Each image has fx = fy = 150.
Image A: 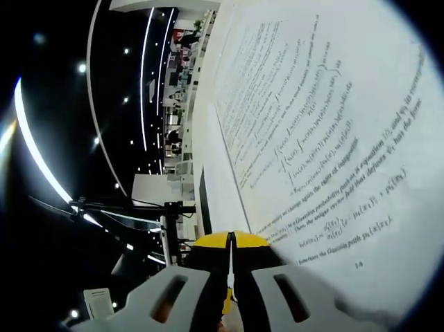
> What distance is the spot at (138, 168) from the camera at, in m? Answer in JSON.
{"answer_m": 4.71}
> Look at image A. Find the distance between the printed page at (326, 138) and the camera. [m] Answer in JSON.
{"answer_m": 0.05}
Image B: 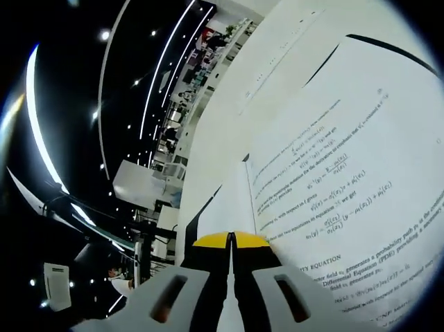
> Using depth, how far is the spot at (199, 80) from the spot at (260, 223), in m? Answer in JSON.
{"answer_m": 5.62}
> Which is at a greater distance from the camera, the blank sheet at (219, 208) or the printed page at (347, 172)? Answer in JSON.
{"answer": "blank sheet"}
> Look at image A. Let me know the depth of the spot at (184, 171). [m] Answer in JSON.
{"answer_m": 3.26}
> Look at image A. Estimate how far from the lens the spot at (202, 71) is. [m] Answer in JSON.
{"answer_m": 0.65}
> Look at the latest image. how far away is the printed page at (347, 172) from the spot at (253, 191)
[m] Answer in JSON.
{"answer_m": 0.09}
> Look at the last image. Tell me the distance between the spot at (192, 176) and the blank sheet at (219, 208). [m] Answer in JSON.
{"answer_m": 0.31}
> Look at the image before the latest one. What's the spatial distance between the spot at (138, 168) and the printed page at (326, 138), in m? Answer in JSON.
{"answer_m": 5.72}
